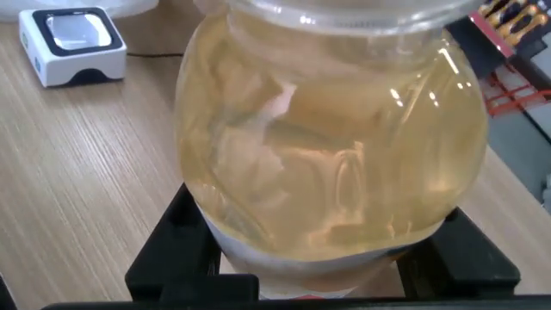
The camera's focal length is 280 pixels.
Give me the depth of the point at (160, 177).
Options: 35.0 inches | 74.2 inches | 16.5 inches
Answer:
16.5 inches
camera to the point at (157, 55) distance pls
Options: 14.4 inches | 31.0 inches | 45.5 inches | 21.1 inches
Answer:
21.1 inches
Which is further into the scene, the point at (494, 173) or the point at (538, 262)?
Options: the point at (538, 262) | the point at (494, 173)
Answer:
the point at (494, 173)
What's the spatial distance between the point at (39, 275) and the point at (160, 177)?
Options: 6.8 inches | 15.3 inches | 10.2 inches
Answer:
6.8 inches
